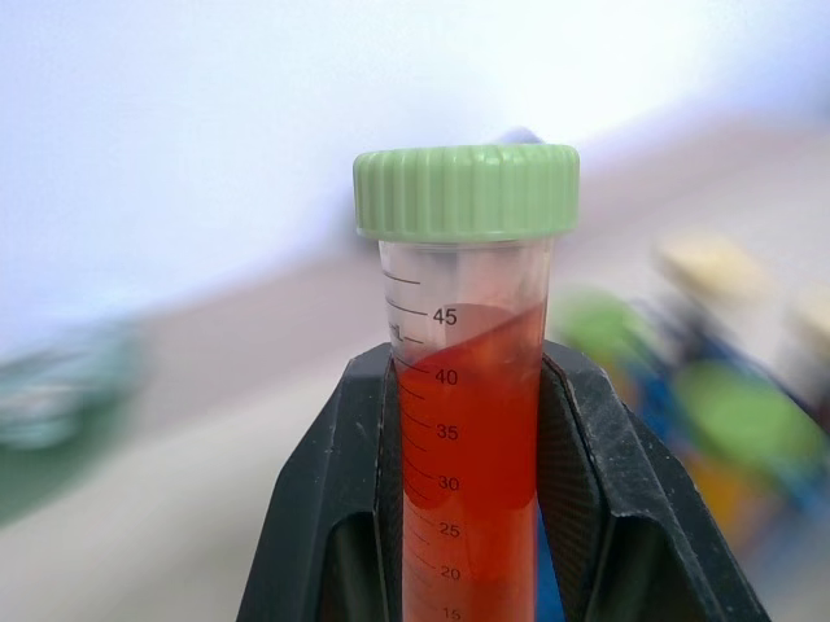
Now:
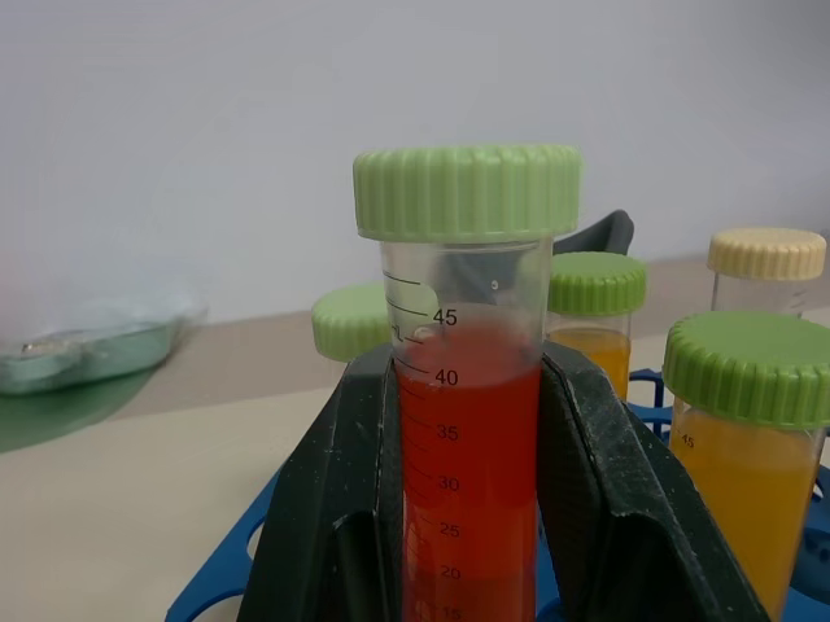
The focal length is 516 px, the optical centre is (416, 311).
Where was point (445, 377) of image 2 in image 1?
moved
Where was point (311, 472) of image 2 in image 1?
on the gripper
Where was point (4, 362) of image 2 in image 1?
out of view
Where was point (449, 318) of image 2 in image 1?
moved
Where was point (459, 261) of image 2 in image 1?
moved
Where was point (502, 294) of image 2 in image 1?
moved
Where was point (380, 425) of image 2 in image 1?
on the gripper
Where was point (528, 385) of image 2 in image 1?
on the gripper
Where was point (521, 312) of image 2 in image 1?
moved
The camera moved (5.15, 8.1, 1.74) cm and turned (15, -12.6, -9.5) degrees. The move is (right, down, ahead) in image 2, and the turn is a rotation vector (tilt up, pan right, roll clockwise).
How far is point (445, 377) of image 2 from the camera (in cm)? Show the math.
Same point in image 1: it moved, so can't triangulate
Depth by eye ≈ 7.5 cm
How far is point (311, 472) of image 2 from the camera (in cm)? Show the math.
Same point in image 1: it moves with the camera, so can't triangulate
Depth by eye ≈ 6.2 cm
